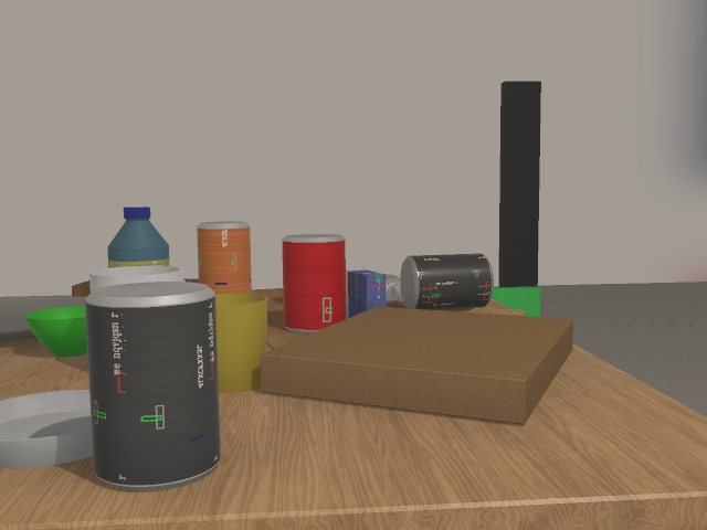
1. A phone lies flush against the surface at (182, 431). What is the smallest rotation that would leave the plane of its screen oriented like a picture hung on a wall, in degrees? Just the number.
0
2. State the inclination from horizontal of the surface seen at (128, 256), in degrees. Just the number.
90
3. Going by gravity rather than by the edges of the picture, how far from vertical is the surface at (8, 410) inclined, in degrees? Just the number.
12
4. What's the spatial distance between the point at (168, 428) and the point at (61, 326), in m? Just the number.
0.356
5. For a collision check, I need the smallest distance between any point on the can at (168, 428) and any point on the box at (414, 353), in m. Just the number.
0.122
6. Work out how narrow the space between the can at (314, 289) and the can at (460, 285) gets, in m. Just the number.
0.112
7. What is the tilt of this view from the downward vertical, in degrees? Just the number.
84
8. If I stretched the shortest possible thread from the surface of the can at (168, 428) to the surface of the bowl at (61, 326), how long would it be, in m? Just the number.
0.278
